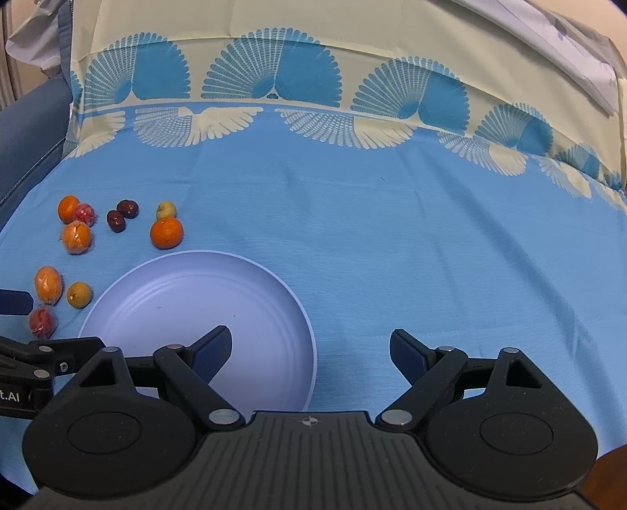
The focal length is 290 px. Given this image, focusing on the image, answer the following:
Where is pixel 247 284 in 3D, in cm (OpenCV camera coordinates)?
(-5.5, 1.8, 24.9)

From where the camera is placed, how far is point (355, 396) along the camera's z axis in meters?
0.203

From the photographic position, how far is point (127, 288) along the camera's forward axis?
0.752 ft

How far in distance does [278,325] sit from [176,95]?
520 millimetres

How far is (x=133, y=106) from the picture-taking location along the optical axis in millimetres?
468

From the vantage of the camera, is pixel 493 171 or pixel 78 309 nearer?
pixel 78 309

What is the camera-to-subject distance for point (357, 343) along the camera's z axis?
23.4cm

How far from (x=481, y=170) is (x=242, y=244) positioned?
44.1 centimetres

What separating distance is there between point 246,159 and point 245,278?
9.01 inches

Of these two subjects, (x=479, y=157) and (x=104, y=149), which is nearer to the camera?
(x=104, y=149)

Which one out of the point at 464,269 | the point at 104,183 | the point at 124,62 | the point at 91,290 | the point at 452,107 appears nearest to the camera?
the point at 91,290

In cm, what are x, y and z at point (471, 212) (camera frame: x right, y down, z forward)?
(22.4, -7.0, 36.2)

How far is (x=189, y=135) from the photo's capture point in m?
0.451

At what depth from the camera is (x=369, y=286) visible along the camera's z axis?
0.903ft

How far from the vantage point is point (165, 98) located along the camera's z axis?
1.561 feet

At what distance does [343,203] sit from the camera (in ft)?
1.161

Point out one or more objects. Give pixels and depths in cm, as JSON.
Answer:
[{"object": "blue cloth", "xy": [431, 255], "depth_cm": 30.7}, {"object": "empty pale blue plate", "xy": [188, 283], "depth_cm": 25.2}, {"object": "bare orange", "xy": [167, 233], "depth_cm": 28.0}]

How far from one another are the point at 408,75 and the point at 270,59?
27.4 cm
